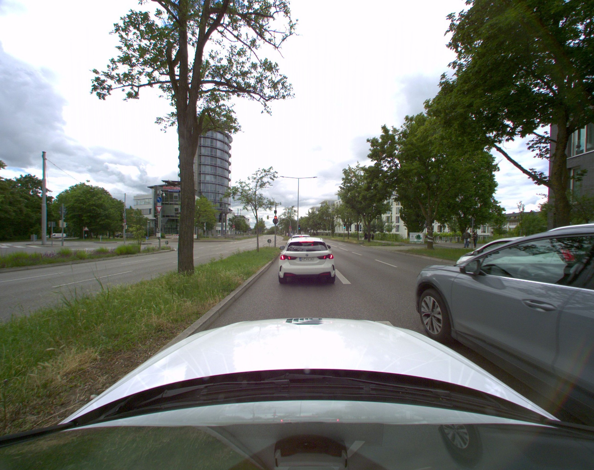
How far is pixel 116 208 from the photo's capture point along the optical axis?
5276 centimetres

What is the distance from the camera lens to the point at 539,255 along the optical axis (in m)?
1.92

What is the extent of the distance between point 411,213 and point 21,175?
299ft

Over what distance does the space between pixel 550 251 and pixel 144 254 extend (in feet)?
76.3

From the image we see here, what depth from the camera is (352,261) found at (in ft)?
41.6

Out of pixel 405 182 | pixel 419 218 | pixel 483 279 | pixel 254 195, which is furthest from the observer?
pixel 419 218

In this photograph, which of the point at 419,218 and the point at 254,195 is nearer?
the point at 254,195

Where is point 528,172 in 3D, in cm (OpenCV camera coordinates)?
(929, -246, 907)

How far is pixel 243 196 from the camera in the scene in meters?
14.3

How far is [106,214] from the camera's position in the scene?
4780cm

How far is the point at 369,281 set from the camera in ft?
23.9

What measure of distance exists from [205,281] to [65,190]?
249 feet

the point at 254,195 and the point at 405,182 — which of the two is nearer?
the point at 254,195

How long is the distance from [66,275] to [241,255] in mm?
7527

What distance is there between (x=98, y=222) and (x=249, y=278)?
57.6 metres

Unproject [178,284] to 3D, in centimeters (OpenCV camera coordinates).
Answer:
(-297, 122, 540)

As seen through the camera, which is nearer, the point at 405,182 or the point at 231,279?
the point at 231,279

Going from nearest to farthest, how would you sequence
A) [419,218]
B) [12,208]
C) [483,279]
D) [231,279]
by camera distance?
[483,279] → [231,279] → [419,218] → [12,208]

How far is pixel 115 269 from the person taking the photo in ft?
34.7

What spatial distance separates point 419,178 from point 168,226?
7796 cm

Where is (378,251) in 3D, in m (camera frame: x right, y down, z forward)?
(6.59, 1.52, 18.97)

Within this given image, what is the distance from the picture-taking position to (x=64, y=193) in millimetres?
54437

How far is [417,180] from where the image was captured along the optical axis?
16.4 m
